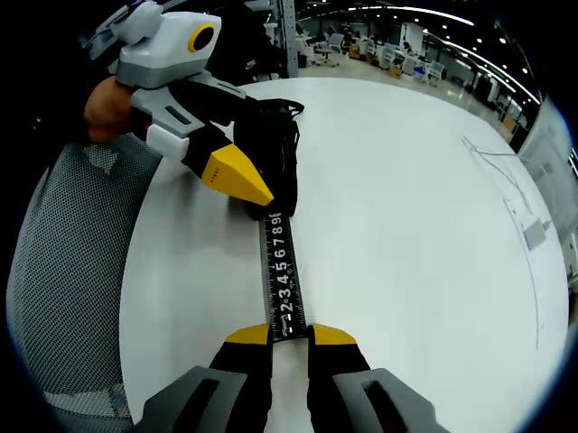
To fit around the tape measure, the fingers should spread 2.2 cm.
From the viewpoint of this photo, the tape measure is 10.6 cm away.
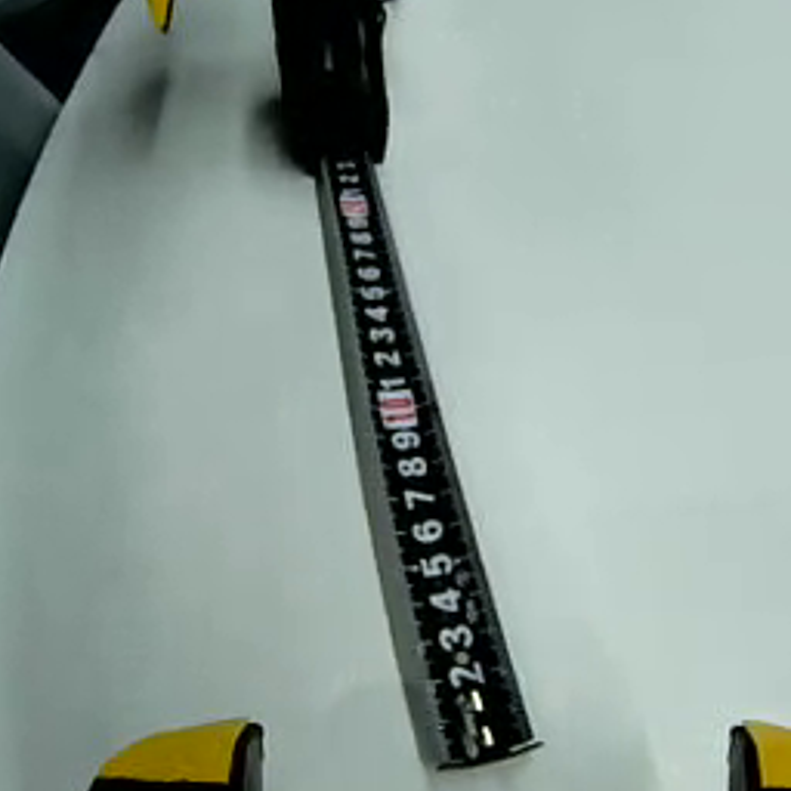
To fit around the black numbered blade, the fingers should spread 2.6 cm.
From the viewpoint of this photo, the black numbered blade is 15.2 cm away.
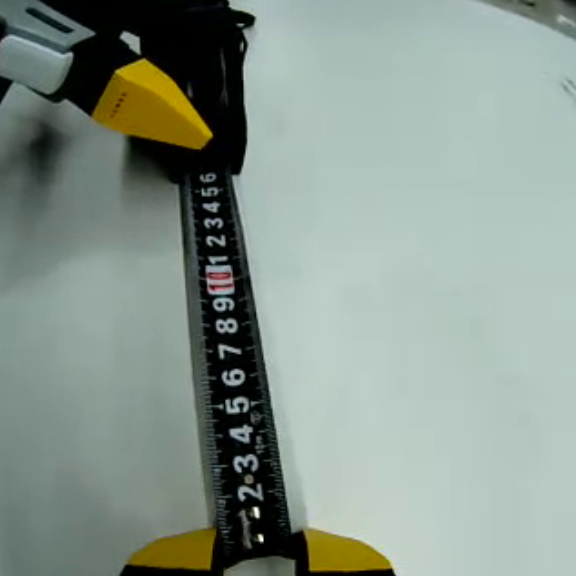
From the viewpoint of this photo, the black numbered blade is 11.8 cm away.
